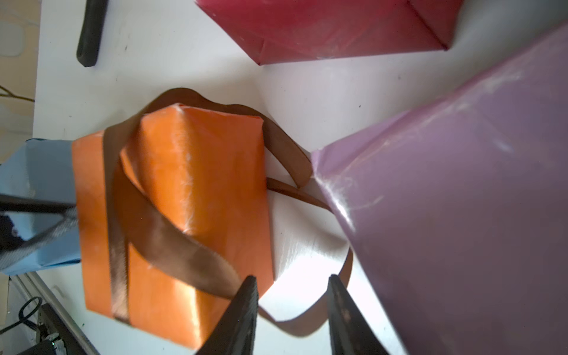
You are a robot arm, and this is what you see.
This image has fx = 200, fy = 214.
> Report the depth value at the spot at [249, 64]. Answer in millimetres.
Its depth is about 181 millimetres.
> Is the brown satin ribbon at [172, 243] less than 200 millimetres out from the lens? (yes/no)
yes
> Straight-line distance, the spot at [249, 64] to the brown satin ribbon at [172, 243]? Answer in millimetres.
It's about 150 millimetres.
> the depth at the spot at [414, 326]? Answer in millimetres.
64 millimetres.
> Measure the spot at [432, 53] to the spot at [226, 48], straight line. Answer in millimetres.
roughly 170 millimetres
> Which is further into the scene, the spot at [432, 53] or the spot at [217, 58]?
The spot at [217, 58] is further.
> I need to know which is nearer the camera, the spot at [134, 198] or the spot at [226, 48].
Going with the spot at [134, 198].
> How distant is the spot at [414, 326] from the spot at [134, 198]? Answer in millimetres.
Roughly 146 millimetres in a straight line.
